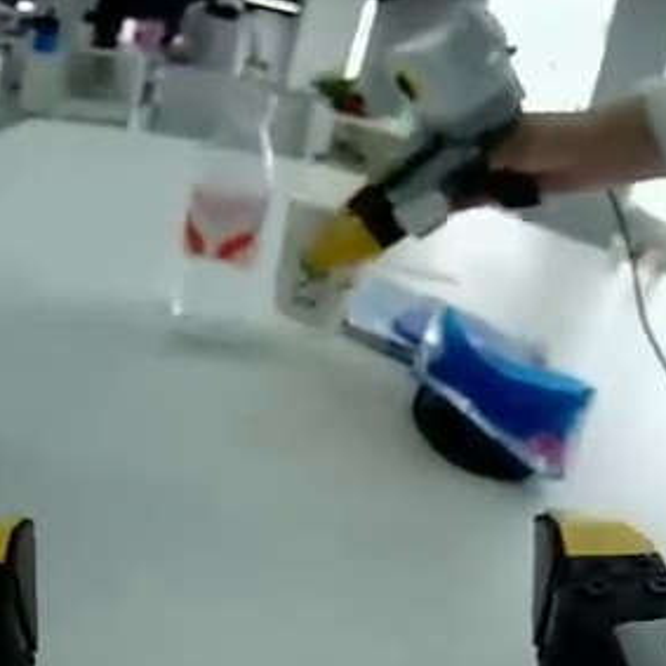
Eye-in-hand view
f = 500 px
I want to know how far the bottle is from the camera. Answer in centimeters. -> approximately 33.3 centimetres
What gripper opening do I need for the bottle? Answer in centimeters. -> approximately 5.2 centimetres
